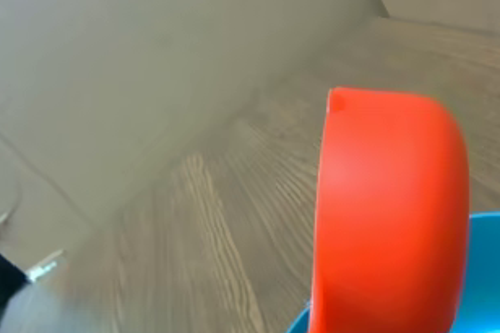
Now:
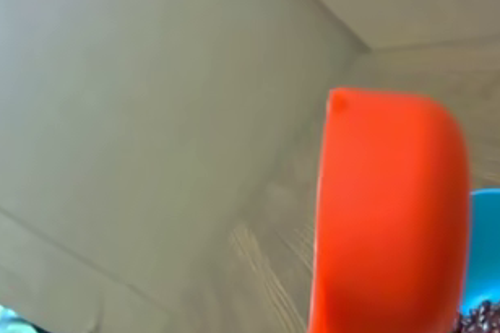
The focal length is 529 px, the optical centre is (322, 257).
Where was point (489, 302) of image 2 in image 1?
out of view
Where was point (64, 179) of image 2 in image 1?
[7, 45]
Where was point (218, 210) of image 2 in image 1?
[176, 132]
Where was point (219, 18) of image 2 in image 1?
out of view
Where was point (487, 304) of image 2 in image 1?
out of view
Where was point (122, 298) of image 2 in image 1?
[44, 197]
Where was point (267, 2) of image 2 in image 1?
out of view
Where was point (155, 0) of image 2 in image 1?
out of view
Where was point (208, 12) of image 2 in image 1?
out of view
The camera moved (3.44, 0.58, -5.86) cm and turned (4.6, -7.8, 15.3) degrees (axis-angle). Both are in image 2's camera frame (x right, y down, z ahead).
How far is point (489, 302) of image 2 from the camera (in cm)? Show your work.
In image 1: out of view, so can't triangulate
Estimated depth ~ 29.7 cm
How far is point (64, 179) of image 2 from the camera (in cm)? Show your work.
In image 1: (7, 45)
Lens distortion: small
With the camera's turn undone = (7, 45) rotated by (-4.6, 7.8, -15.3) degrees = (68, 178)
Shift in x = 68 - 64 = 4 px, too small to triangulate
Estimated depth ~ 91.0 cm
